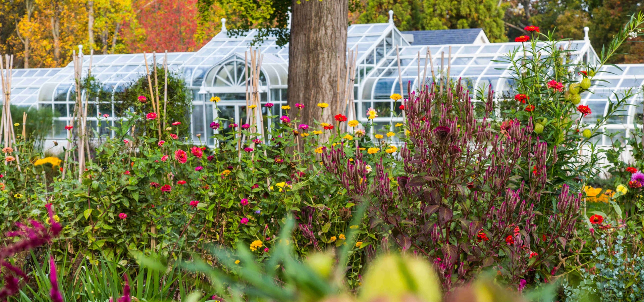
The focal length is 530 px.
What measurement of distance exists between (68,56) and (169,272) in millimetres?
22090

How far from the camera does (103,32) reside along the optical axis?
2156 cm

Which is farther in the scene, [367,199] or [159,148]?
[159,148]

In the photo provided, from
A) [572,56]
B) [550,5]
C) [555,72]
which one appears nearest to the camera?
[555,72]

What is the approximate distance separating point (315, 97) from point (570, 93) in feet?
10.5

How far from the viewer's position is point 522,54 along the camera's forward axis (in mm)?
12414

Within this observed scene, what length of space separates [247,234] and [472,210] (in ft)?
4.42

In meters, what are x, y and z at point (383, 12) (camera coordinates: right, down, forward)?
(2.74, -6.20, 23.70)

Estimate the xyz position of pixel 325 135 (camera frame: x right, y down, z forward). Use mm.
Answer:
(37, -146, 5070)

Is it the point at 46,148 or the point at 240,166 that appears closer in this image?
the point at 240,166

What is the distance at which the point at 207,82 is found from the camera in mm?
14250

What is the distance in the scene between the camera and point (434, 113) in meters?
2.73

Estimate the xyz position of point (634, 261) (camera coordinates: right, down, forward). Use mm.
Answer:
(1588, 564, 2697)

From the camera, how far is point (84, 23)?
2069 centimetres

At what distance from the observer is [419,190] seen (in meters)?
2.43

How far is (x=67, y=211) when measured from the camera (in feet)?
11.1

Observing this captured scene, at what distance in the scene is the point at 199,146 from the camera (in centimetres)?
373

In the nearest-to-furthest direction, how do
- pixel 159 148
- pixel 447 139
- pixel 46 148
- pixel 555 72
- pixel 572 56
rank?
pixel 447 139, pixel 555 72, pixel 159 148, pixel 572 56, pixel 46 148

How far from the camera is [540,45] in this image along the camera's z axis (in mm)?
11109

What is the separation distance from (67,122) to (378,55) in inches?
338

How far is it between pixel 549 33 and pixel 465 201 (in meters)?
1.48

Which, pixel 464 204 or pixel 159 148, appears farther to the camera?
pixel 159 148

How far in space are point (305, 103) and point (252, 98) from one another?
1201 millimetres
